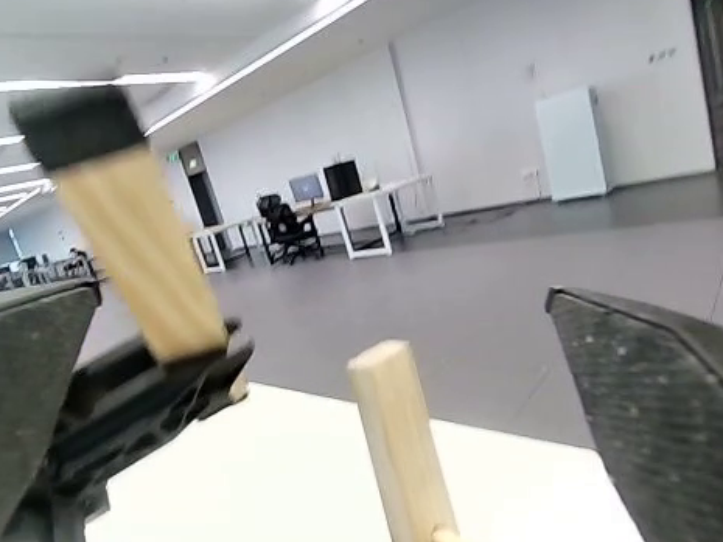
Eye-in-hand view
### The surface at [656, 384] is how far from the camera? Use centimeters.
6.9

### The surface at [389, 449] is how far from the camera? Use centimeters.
22.2

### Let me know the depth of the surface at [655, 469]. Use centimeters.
6.9

